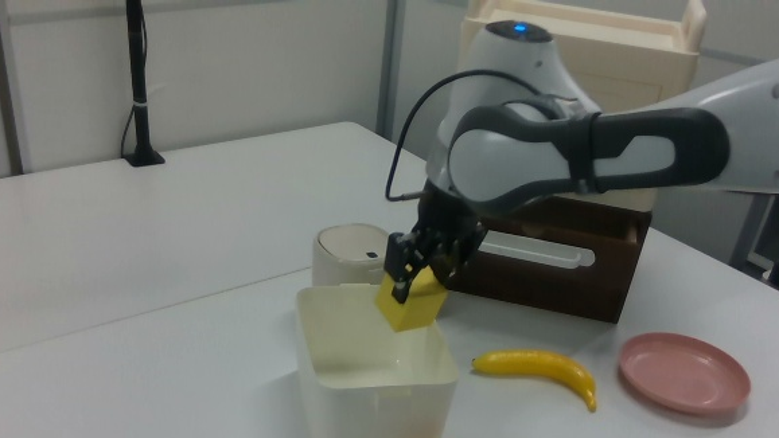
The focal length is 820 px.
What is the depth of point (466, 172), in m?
0.754
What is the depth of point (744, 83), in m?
0.631
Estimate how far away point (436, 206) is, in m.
0.925
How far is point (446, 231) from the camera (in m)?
0.939
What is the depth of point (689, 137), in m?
0.632
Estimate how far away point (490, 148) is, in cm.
73.2
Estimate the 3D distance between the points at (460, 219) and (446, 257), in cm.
11.7
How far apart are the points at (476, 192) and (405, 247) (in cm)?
19.8
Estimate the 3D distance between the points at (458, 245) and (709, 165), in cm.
38.9
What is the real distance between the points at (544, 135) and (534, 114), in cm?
5.6
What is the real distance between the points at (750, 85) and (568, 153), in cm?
14.5
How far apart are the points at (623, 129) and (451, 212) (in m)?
0.286
